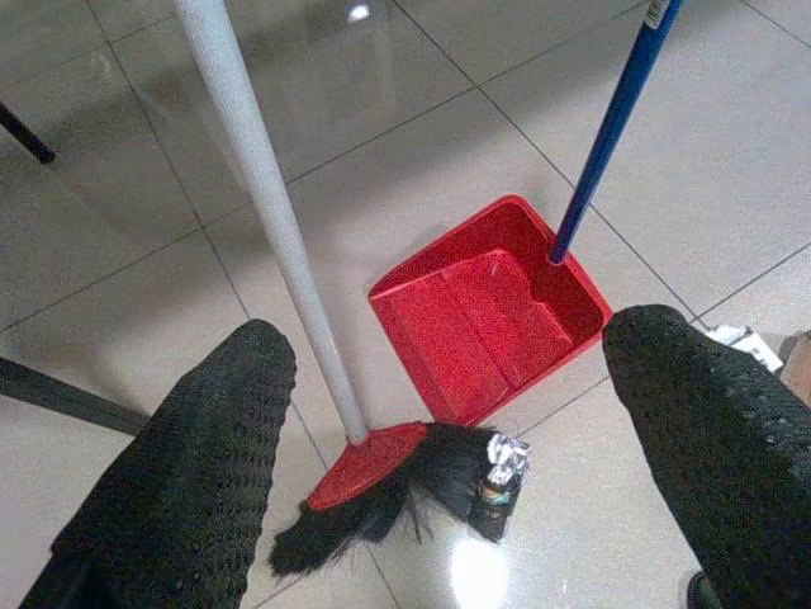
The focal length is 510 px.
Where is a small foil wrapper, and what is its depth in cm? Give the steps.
Location: (508, 453)
Edge pixels: (508, 483), (509, 438)
Size in pixels = √((509 - 508)² + (483 - 438)²) = 45 px
Physical size ≈ 5.6 cm
Depth = focal length × physical size / size in pixels = 510 × 5.6 / 45 = 63.5 cm
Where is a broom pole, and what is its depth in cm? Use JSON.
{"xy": [207, 24], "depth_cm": 20.9}
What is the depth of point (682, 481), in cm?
7.8
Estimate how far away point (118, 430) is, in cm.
67.4
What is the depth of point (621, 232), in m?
0.806
